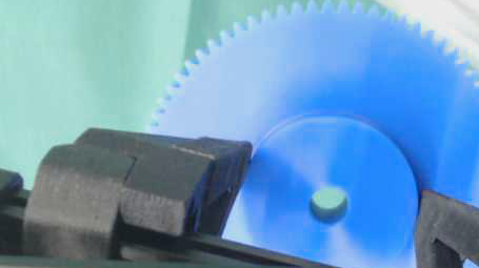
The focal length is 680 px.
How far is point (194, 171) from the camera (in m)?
0.13
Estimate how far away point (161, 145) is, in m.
0.13
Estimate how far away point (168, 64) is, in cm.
28.6
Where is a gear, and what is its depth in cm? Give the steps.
Pixel: (361, 115)
Edge pixels: (256, 19), (412, 245)
Size in pixels = √((412 - 256)² + (245 - 19)²) = 275 px
Actual size ≈ 7.1 cm
Depth = focal length · actual size / size in pixels = 680 · 7.1 / 275 = 17.6 cm
